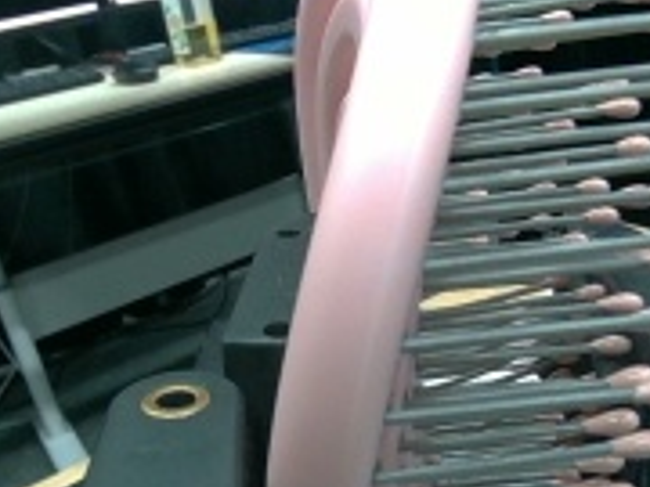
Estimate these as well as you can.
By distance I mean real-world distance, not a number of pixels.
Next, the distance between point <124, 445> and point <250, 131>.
193cm
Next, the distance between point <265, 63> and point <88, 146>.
39cm
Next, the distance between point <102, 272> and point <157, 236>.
14cm
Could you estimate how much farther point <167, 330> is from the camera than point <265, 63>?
79cm
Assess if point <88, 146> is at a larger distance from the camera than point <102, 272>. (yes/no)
no
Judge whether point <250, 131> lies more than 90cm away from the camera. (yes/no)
yes
